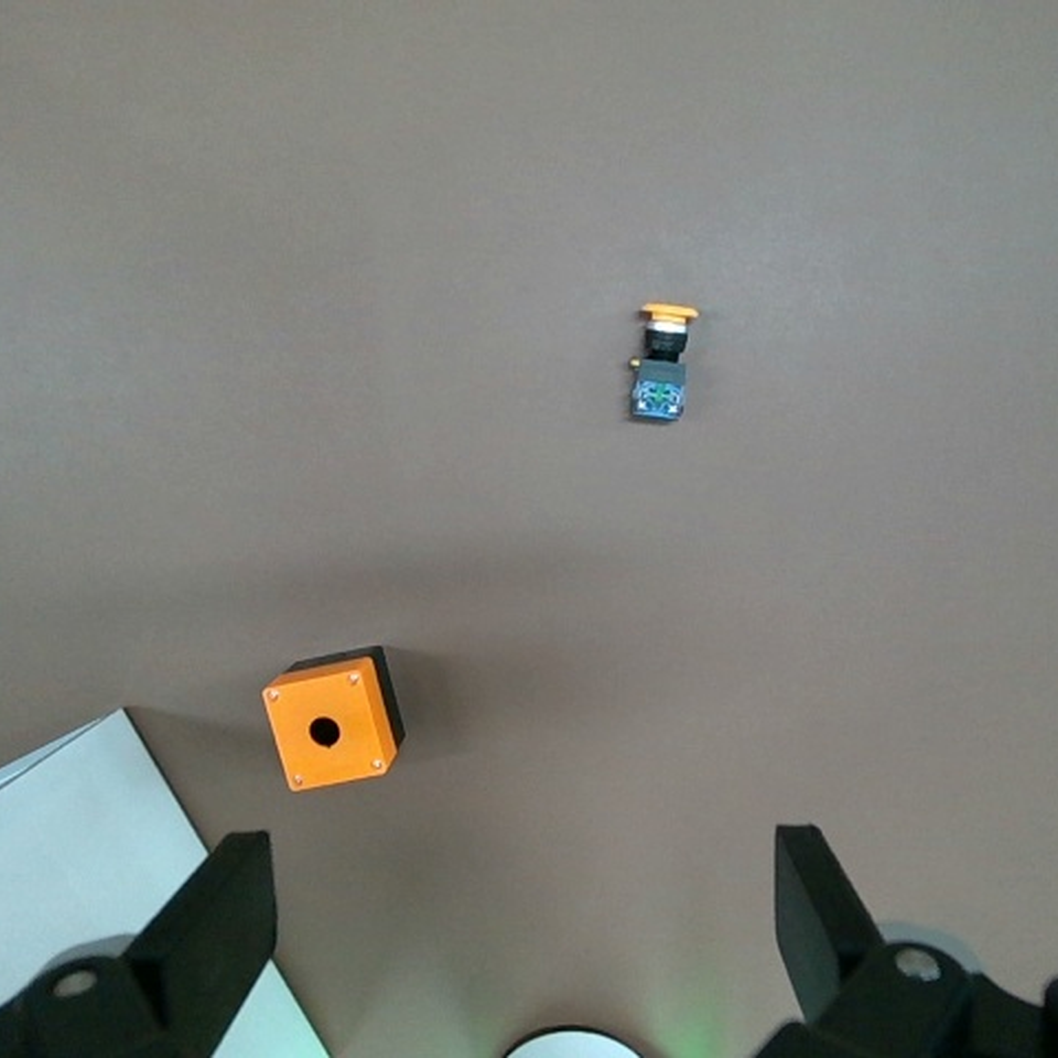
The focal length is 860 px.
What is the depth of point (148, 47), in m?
0.583
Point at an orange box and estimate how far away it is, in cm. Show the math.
Position in the image: (333, 710)
Edge pixels: (318, 657), (351, 778)
Size in the image = √((351 - 318)² + (778 - 657)²) = 125 px
True size ≈ 9.1 cm
Depth = focal length × true size / size in the image = 860 × 9.1 / 125 = 62.6 cm
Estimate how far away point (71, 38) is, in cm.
58.3
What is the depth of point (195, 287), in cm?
60.9
